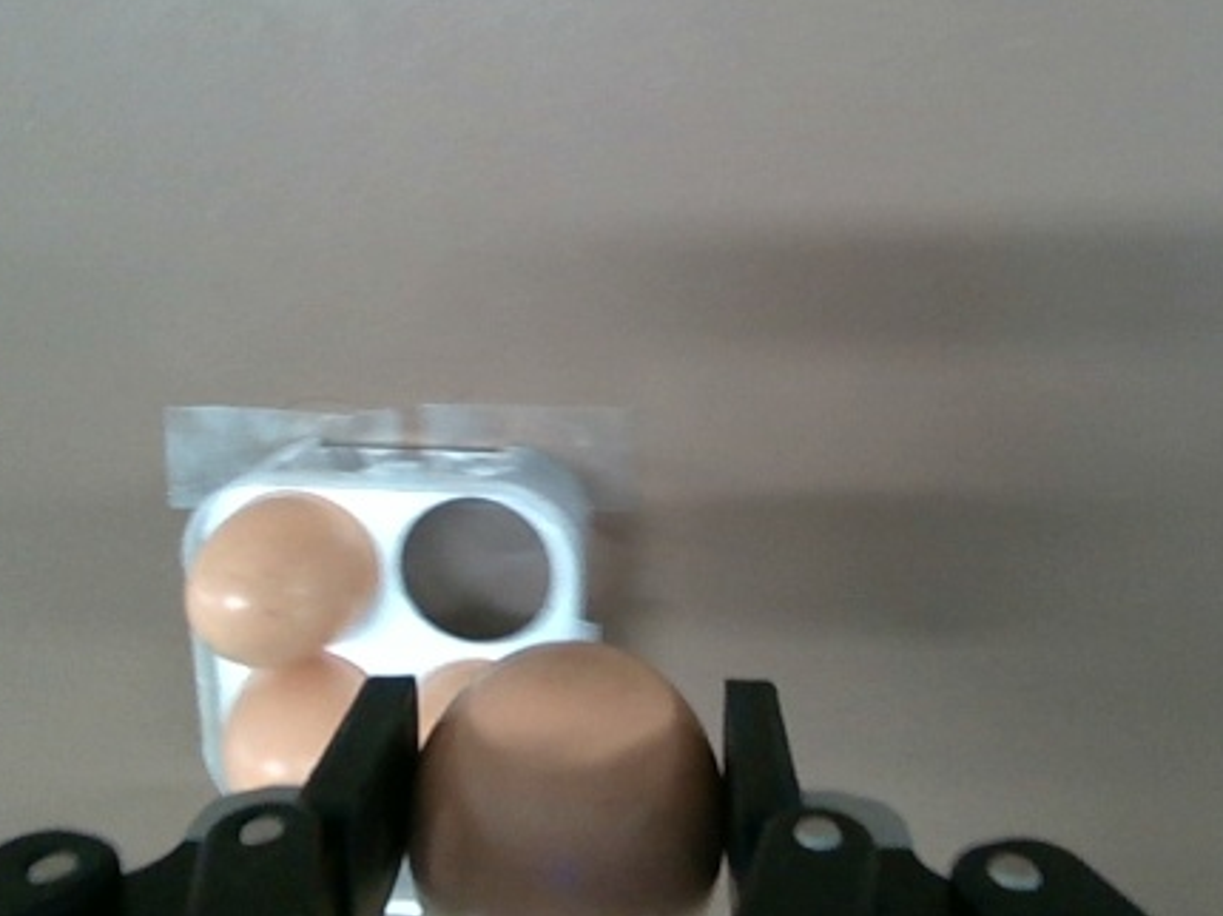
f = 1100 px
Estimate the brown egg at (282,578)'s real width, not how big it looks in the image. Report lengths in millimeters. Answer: 40 millimeters wide.
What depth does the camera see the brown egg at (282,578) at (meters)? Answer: 0.238 meters, roughly.
